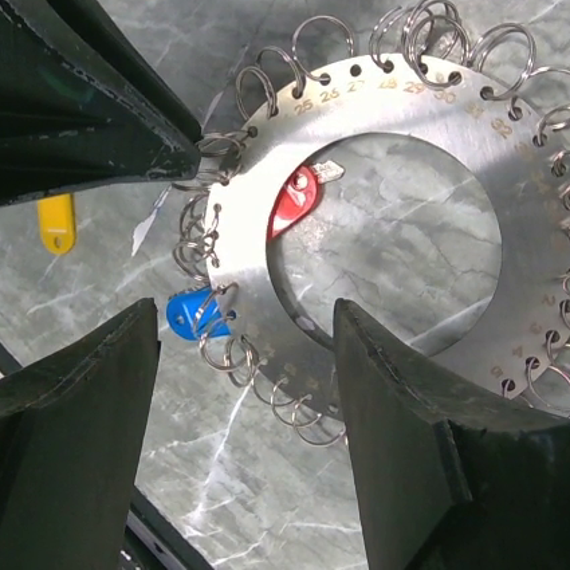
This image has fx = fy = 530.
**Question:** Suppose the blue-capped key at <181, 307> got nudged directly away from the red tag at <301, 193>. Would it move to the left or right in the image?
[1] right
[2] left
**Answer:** 2

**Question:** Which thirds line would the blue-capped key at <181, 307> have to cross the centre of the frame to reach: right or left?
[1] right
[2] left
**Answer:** 1

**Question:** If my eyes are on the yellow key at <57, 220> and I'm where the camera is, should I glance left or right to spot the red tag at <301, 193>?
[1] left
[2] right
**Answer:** 2

